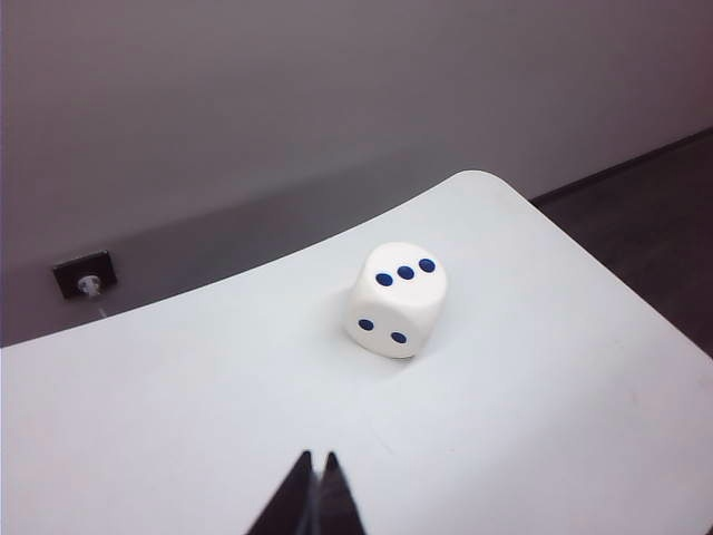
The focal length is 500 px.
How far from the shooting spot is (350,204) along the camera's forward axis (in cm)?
114.5

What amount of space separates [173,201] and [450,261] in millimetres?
516

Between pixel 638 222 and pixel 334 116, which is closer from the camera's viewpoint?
pixel 334 116

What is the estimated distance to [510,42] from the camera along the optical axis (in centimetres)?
107.8

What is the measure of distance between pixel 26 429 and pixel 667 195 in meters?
2.111

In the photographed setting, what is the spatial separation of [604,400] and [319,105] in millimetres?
661

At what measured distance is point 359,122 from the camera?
0.987m

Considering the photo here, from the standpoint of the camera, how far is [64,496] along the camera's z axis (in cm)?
36.9

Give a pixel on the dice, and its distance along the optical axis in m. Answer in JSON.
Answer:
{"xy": [398, 299], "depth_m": 0.438}

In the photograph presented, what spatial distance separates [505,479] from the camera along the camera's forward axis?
0.432m

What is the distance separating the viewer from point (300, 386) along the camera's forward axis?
45.8 centimetres

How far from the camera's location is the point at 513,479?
434 millimetres

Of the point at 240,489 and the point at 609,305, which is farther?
the point at 609,305

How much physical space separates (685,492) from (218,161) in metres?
0.775

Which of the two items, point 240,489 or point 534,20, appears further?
point 534,20

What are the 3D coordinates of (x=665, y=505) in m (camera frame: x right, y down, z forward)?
(0.261, 0.206, 0.441)

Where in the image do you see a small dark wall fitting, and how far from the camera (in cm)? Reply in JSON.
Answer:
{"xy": [84, 271], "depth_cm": 85.6}

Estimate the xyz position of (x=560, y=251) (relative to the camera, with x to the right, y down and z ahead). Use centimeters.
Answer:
(24.8, -2.2, 64.5)

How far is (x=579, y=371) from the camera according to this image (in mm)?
523
